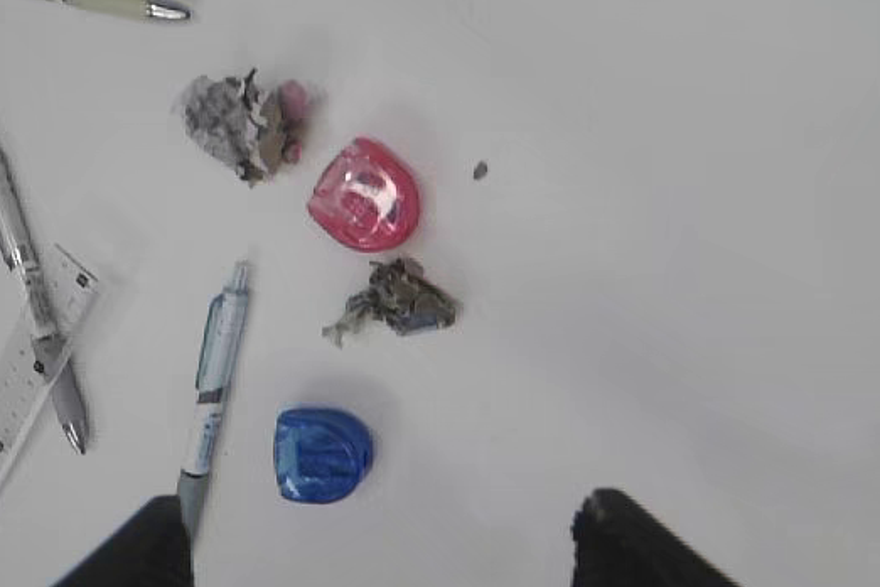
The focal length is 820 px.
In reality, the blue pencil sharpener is 4.0 cm wide.
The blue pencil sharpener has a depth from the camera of 33.8 cm.
